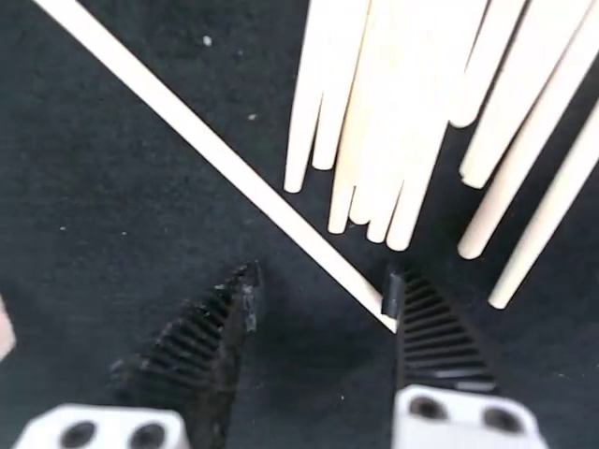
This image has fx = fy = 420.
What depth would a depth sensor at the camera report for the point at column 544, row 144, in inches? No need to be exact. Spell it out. Four inches
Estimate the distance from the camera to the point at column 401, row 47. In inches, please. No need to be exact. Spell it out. Four inches
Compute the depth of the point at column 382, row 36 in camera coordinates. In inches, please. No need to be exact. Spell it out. Four inches
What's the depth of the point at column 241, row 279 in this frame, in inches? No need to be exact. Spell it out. Five inches
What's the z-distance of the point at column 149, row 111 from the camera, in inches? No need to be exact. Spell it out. Four inches
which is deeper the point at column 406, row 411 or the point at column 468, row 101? The point at column 468, row 101
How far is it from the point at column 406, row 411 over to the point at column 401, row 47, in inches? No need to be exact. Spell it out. Three inches
